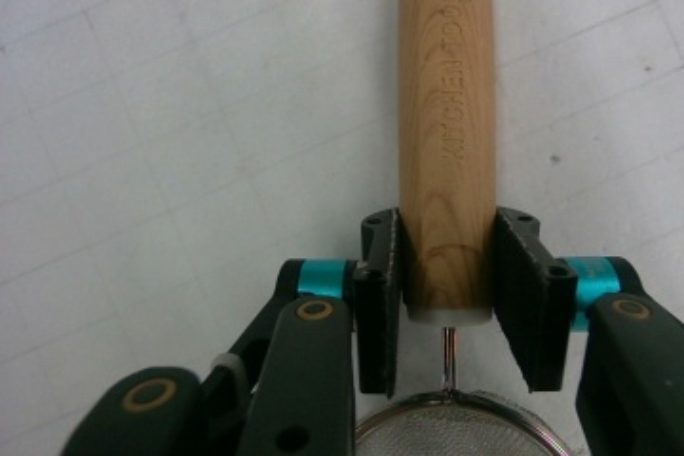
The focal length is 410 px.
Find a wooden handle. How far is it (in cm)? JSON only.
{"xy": [445, 25], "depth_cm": 8.3}
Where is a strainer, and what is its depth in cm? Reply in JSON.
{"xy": [413, 432], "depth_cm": 9.2}
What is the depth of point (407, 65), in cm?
8.5
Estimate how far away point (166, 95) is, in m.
0.111
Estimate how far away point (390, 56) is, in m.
0.111
